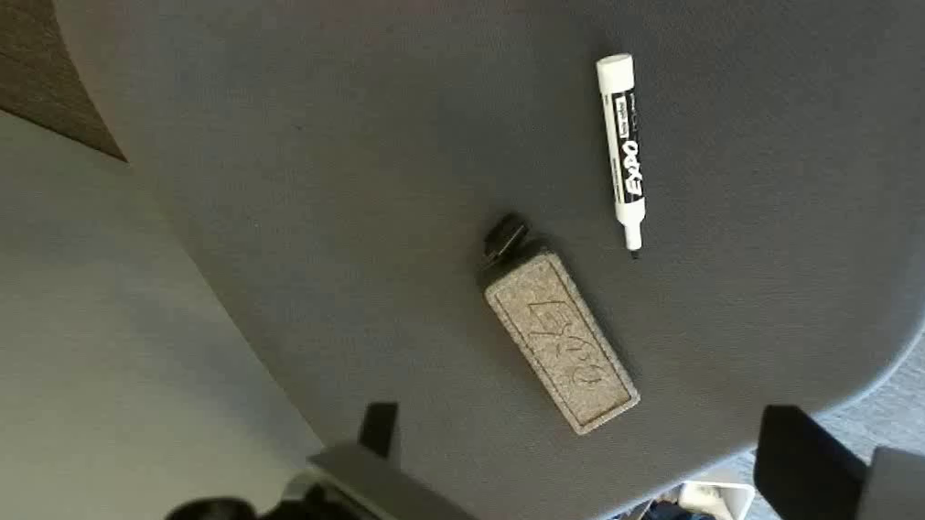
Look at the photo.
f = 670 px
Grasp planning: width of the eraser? 0.049 m
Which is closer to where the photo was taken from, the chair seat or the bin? the chair seat
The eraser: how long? 0.147 m
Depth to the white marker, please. 0.375 m
